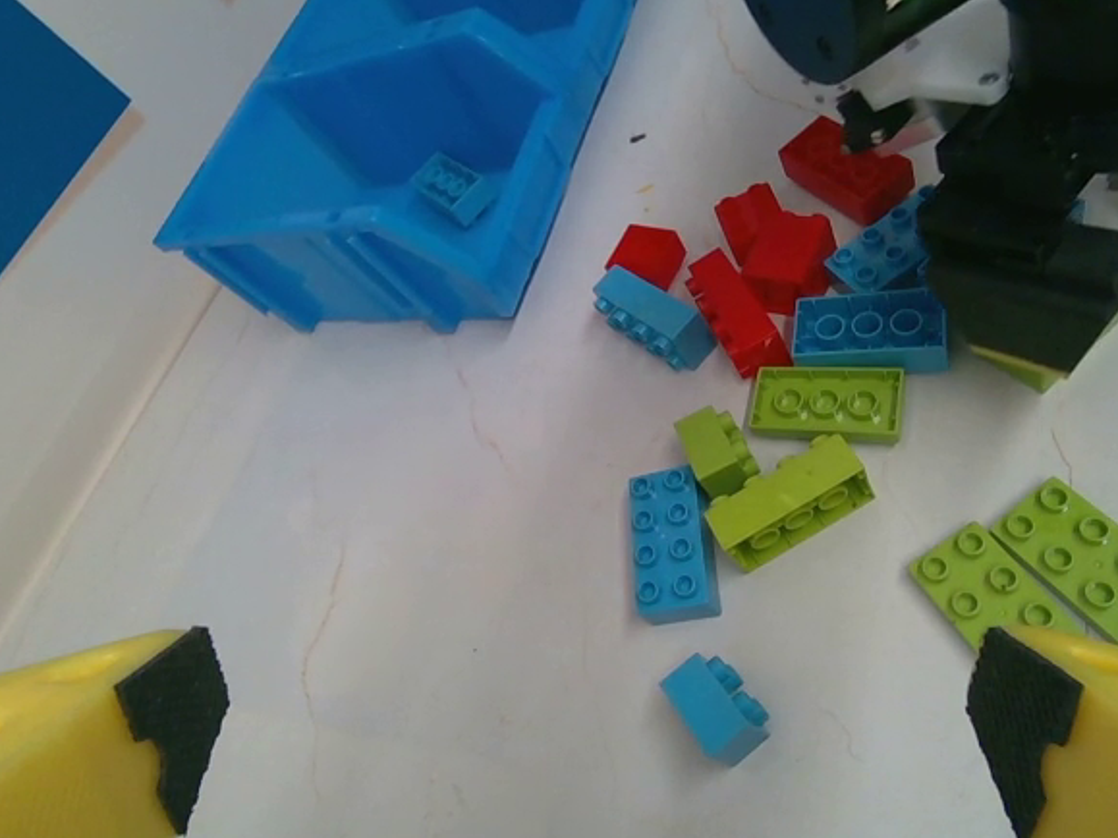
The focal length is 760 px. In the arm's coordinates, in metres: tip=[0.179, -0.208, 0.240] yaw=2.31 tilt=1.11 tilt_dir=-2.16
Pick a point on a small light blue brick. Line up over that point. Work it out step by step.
Small light blue brick: at (883, 259)
Spot straight below the gripper: (881, 819)
Gap right in the picture ≈ 0.054 m
Gap up in the picture ≈ 0.220 m
Picture right, in the arm's axes = (cos(yaw), sin(yaw)) = (cos(2.31), sin(2.31)) = (-0.674, 0.739)
Picture up, in the arm's axes = (-sin(yaw), cos(yaw)) = (-0.739, -0.674)
Move = gap right × picture right + gap up × picture up = 0.054 × (-0.674, 0.739) + 0.220 × (-0.739, -0.674) = (-0.199, -0.108) m
New position = tip + move = (0.179, -0.208) + (-0.199, -0.108) = (-0.020, -0.316) m
Distance to move = √((-0.199)² + (-0.108)²) = 0.226 m
Lined up already (within 0.02 m)? 0.226 ≥ 0.02, so no
